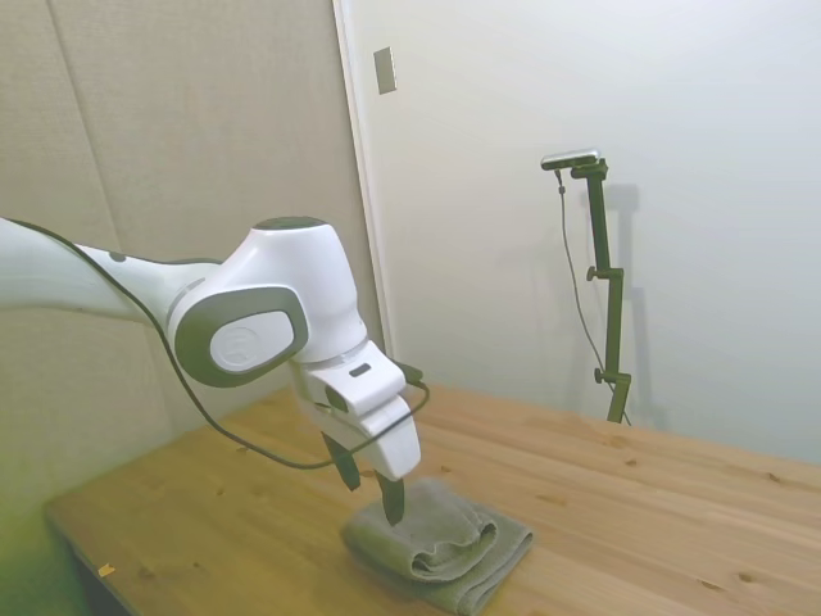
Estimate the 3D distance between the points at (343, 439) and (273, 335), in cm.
17.2
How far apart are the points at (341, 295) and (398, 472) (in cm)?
17.4
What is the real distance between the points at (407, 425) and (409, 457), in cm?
3.2
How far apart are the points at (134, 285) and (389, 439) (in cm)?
28.1
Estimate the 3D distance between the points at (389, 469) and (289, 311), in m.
0.175
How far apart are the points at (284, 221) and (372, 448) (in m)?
0.230
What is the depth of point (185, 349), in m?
0.404
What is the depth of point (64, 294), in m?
0.440
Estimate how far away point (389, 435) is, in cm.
46.2
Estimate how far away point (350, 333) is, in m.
0.483
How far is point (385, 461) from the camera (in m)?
0.466
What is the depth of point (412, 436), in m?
0.477
